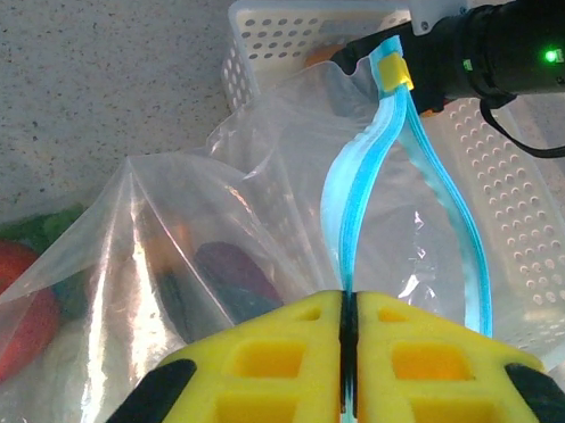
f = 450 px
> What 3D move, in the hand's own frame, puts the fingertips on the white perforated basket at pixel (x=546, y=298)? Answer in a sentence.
It's 0.186 m to the right, 0.238 m down and 0.243 m forward.
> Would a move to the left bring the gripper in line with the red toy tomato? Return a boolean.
True
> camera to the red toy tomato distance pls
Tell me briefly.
Somewhere near 0.261 m.
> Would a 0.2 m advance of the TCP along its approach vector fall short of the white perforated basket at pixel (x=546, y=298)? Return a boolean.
True
